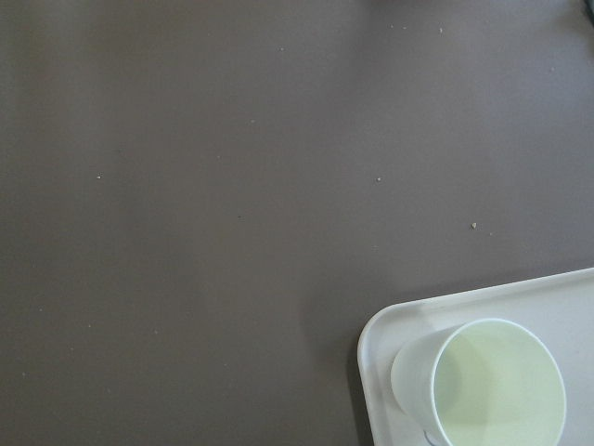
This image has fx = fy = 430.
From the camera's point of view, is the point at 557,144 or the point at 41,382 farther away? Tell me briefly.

The point at 557,144 is more distant.

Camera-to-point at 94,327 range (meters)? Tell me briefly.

I'd say 0.275 m.

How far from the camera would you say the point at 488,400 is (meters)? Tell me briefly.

I'd estimate 0.276 m.

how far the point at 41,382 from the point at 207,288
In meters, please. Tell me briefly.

That's roughly 0.113 m.

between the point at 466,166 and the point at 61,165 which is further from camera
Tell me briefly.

Farther: the point at 466,166

